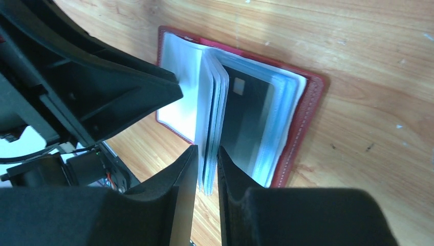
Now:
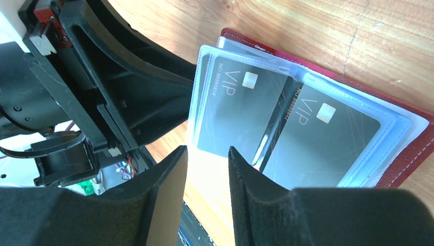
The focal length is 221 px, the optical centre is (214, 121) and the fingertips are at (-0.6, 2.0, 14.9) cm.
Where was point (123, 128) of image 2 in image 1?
[72, 120]
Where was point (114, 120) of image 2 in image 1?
[61, 111]
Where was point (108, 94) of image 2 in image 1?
[47, 82]
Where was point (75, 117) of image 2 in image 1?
[19, 110]
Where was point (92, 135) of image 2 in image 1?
[43, 130]
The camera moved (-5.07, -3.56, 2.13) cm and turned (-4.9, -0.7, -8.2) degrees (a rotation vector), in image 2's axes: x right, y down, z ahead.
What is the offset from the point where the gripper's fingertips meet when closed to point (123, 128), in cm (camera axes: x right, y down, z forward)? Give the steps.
Same point in image 1: (72, 120)
Lens distortion: small
With the camera's turn undone = (72, 120) rotated by (4.9, 0.7, 8.2) degrees = (78, 81)
Parallax in y = 81 − 128 = -47 px
Pixels from centre = 81 − 121 = -40 px
Depth = (focal length × move down − pixels from centre × move ahead) ÷ parallax = (221 × (-3.56) − (-40) × 2.13) ÷ (-47) = (-786.76 − (-85.2)) ÷ (-47) = -701.56 ÷ (-47) = 14.9 cm
Right of the camera = (x − centre x) × depth ÷ focal length = (123 − 214) × 14.9 ÷ 221 = -6.1 cm
Down from the camera = (y − centre y) × depth ÷ focal length = (128 − 121) × 14.9 ÷ 221 = 0.5 cm
From the fingertips = (right, down, depth) − fingertips = (-6.1, 0.5, 14.9) − (-0.6, 2.0, 14.9) = (-5.5, -1.5, 0.0) cm
Between the fingers? no
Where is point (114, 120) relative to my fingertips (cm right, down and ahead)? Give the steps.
Same point in image 1: (61, 111)
Lens distortion: small
With the camera's turn undone = (61, 111) rotated by (4.9, 0.7, 8.2) degrees = (68, 70)
Parallax in y = 70 − 120 = -50 px
Pixels from centre = 70 − 121 = -51 px
Depth = (focal length × move down − pixels from centre × move ahead) ÷ parallax = (221 × (-3.56) − (-51) × 2.13) ÷ (-50) = (-786.76 − (-108.63)) ÷ (-50) = -678.13 ÷ (-50) = 13.6 cm
Right of the camera = (x − centre x) × depth ÷ focal length = (114 − 214) × 13.6 ÷ 221 = -6.2 cm
Down from the camera = (y − centre y) × depth ÷ focal length = (120 − 121) × 13.6 ÷ 221 = -0.1 cm
From the fingertips = (right, down, depth) − fingertips = (-6.2, -0.1, 13.6) − (-0.6, 2.0, 14.9) = (-5.6, -2.1, -1.3) cm
Between the fingers? no
